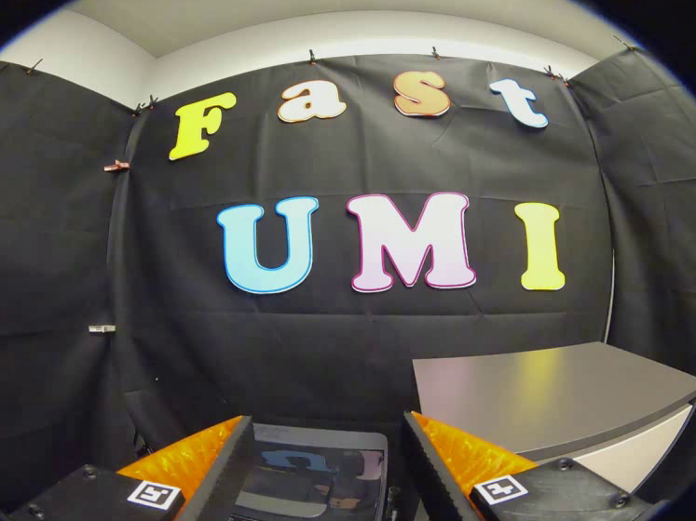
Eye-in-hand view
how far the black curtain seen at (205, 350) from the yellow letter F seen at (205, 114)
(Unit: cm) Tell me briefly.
101.1 centimetres or so.

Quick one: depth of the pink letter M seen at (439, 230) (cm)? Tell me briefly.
80.2 centimetres, roughly.

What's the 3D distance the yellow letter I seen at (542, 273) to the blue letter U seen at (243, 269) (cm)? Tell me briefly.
Just about 89.8 centimetres.

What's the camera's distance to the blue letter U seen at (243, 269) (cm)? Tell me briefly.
The depth is 87.8 centimetres.

